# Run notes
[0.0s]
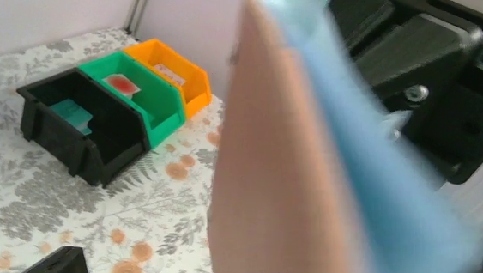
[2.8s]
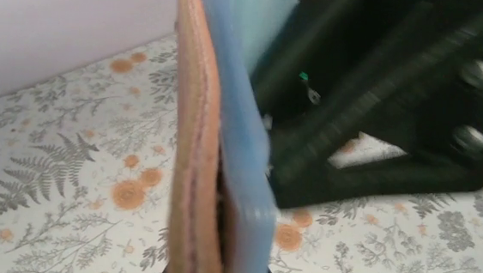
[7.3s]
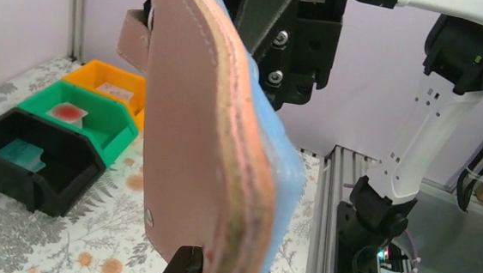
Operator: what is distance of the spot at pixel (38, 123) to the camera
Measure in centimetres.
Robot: approx. 57.9 centimeters
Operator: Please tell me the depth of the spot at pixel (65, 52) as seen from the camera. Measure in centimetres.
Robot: approx. 94.2 centimeters
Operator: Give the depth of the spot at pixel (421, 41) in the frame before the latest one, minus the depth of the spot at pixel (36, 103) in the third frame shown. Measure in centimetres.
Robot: -53.2 centimeters
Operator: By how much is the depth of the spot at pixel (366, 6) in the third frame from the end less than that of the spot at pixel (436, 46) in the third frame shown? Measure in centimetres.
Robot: 30.7 centimeters
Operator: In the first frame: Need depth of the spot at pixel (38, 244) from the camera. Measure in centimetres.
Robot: approx. 43.1 centimeters
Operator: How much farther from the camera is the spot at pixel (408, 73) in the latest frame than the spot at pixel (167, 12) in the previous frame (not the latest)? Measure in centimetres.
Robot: 12.2 centimeters
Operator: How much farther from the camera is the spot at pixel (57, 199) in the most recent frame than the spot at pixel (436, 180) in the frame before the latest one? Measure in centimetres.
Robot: 39.4 centimeters
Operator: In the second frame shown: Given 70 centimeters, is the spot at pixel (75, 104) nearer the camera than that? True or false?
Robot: true
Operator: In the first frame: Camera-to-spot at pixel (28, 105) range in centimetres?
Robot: approx. 49.6 centimeters
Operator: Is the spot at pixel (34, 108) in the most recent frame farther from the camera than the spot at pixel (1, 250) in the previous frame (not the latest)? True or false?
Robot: true
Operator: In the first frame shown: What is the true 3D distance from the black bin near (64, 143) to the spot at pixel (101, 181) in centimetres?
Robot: approx. 7.4 centimeters
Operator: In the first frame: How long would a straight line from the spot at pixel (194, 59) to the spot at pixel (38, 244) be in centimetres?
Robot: approx. 63.4 centimeters
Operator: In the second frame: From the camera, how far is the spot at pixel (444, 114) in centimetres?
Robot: approx. 11.8 centimeters
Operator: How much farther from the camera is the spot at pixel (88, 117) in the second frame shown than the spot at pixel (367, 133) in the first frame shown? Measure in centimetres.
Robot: 49.5 centimeters
